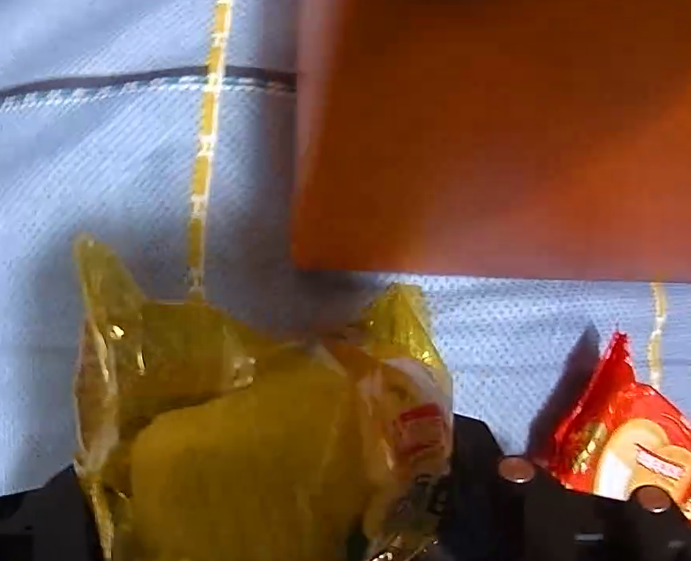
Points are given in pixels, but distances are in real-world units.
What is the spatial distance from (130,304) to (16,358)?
7.0cm

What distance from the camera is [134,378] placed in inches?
3.10

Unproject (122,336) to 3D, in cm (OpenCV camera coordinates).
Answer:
(-4.0, 1.1, 8.1)

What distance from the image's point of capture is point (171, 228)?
0.435 ft

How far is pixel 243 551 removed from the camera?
0.220 ft

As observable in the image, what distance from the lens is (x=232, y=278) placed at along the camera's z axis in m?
0.133

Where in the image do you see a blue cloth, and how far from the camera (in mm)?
(12, 213), 125 mm

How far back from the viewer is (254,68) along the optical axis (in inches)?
5.70

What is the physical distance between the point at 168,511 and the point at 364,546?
0.033 meters

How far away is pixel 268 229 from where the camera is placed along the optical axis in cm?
13.7

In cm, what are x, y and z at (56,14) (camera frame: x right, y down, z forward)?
(-10.7, -10.0, 13.8)

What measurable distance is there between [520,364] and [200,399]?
101mm

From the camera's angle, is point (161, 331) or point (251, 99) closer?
point (161, 331)

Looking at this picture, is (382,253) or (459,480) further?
(382,253)

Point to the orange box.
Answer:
(546, 96)

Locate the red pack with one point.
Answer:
[640, 441]

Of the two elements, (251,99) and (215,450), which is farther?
(251,99)

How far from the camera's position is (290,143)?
0.142 meters

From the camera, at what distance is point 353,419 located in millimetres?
78

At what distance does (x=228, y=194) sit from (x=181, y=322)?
0.062m

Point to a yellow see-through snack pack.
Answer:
[247, 496]
